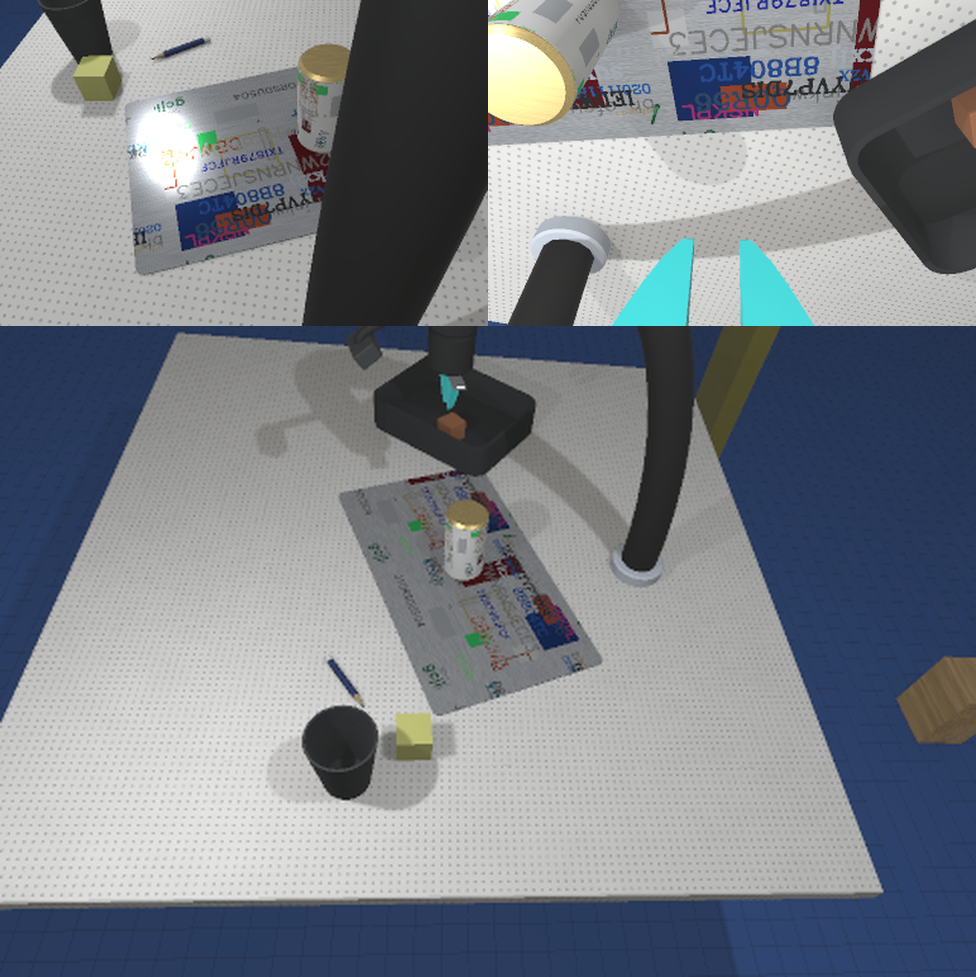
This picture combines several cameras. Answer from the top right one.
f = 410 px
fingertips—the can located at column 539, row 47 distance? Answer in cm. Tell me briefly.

About 14.8 cm from the can located at column 539, row 47.

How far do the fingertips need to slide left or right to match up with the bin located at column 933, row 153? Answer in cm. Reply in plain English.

20.8 cm right to line up with the bin located at column 933, row 153.

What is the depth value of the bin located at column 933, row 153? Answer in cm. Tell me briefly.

Approximately 40.2 cm.

